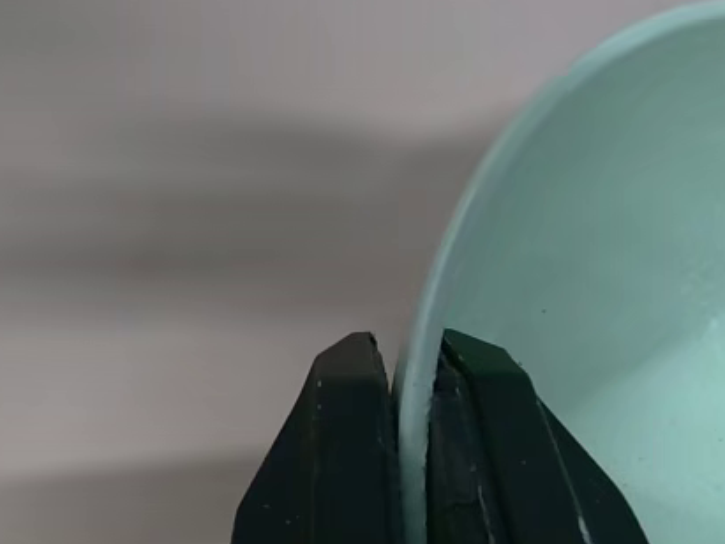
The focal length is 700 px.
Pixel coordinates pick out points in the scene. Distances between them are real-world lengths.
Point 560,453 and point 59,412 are 8.2 cm apart.
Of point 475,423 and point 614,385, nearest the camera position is point 475,423.
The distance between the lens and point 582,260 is 11.6 cm.
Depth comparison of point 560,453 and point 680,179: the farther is point 680,179.
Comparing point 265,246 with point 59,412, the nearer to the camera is point 59,412.
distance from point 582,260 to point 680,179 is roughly 2.2 cm
